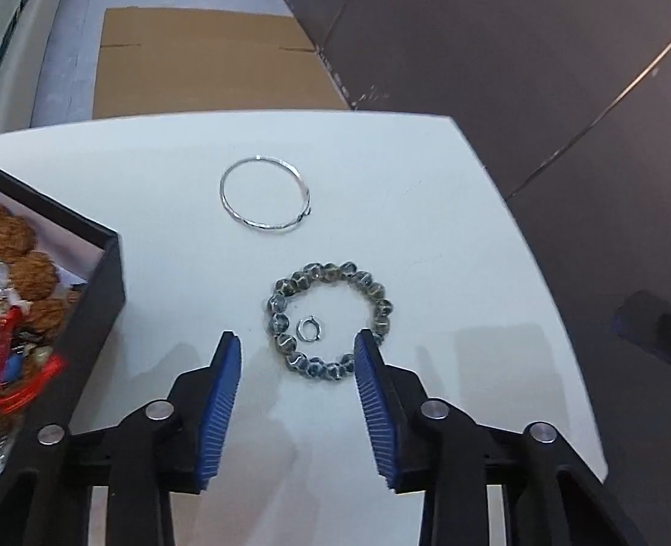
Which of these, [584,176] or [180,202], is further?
[584,176]

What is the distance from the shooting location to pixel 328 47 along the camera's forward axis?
3.344ft

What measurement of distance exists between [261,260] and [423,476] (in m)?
0.139

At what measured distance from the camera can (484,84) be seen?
636 mm

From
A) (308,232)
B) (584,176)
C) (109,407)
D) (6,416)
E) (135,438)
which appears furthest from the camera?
(584,176)

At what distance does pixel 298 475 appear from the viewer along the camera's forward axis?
15.0 centimetres

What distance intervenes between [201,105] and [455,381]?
833mm

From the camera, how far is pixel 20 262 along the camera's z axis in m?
0.097

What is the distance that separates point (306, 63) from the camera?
1.019 m

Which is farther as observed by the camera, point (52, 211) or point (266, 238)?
point (266, 238)

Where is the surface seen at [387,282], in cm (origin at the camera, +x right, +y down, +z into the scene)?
(3.0, 0.6, 21.5)

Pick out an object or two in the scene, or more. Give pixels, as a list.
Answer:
- grey bead bracelet (328, 323)

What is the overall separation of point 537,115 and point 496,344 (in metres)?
0.535

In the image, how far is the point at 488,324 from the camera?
0.777 feet

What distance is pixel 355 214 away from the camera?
22.5cm

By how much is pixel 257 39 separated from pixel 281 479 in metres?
1.191

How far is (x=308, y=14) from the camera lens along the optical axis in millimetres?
1057

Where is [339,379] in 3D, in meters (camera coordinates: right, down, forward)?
(0.002, 0.051, 0.175)
